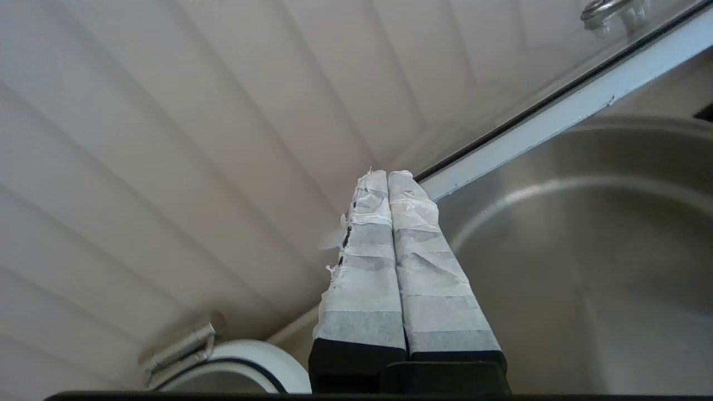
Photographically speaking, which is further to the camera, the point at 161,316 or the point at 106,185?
the point at 161,316

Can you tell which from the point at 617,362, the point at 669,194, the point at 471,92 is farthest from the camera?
the point at 471,92

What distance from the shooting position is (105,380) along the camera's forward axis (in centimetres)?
45.7

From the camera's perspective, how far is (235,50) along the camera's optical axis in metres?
0.318

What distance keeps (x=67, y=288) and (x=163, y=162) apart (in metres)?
0.178

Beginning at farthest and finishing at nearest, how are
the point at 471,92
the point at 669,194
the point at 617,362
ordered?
the point at 471,92, the point at 669,194, the point at 617,362

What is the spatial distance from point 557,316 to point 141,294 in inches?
17.53

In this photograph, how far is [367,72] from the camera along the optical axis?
371 millimetres

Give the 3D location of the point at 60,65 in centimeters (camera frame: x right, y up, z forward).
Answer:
(-23.1, 10.9, 28.0)

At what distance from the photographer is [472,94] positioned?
0.431 m

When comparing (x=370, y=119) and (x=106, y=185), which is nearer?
(x=106, y=185)

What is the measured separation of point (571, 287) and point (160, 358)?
1.507 ft

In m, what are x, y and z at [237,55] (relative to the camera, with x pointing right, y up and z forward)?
(-0.107, 0.133, 0.320)

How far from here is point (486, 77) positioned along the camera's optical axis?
16.70 inches

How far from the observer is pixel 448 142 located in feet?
1.423

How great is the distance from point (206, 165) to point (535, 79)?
0.400 metres

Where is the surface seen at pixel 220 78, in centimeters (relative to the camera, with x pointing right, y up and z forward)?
(-12.3, 11.4, 32.6)

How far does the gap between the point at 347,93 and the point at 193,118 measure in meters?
0.152

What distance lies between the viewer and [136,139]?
0.327 m

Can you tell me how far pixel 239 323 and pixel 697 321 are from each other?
1.600ft

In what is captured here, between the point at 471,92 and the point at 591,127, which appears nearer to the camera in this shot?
the point at 591,127

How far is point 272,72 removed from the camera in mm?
338

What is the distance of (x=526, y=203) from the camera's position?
41.9 cm
